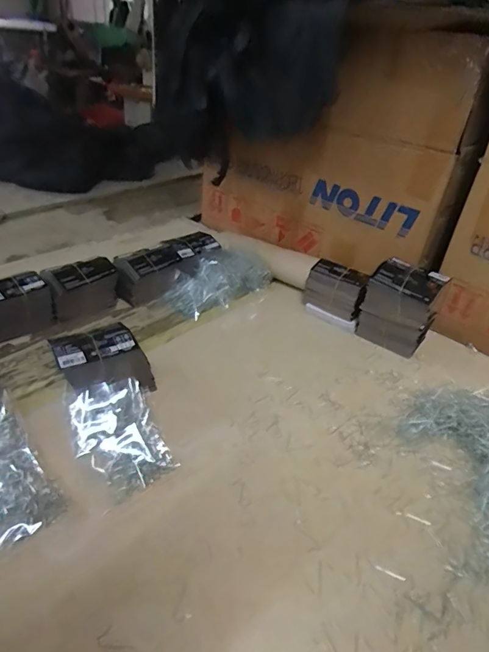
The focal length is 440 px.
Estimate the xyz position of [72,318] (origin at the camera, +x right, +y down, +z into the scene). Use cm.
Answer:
(-27.6, -1.2, 70.0)

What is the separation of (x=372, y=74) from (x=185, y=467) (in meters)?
0.62

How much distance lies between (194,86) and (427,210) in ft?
1.57

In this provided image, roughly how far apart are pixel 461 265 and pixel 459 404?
0.907 ft

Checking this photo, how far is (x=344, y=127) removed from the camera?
0.73 metres

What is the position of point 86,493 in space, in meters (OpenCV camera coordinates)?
(-0.166, 0.176, 0.457)

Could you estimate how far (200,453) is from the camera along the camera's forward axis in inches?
20.29

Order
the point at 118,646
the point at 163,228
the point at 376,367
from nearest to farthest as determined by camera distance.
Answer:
1. the point at 118,646
2. the point at 376,367
3. the point at 163,228

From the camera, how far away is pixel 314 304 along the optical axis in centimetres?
79.2

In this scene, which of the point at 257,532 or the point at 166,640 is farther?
the point at 257,532

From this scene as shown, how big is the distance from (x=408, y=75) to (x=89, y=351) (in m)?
0.60

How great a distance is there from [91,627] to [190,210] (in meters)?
1.00

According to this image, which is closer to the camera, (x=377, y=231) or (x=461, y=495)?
(x=461, y=495)

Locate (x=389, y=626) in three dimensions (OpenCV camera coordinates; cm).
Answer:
(12.6, 26.3, 38.1)

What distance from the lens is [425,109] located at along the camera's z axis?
2.174 feet

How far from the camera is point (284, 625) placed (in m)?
0.38

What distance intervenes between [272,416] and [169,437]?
0.14 metres

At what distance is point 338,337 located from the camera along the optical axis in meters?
0.75

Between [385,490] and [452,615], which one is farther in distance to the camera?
[385,490]

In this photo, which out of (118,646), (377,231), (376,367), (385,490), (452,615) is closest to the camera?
(118,646)

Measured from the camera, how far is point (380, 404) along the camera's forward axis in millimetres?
616

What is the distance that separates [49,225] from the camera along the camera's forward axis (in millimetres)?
1025

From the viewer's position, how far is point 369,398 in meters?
0.62
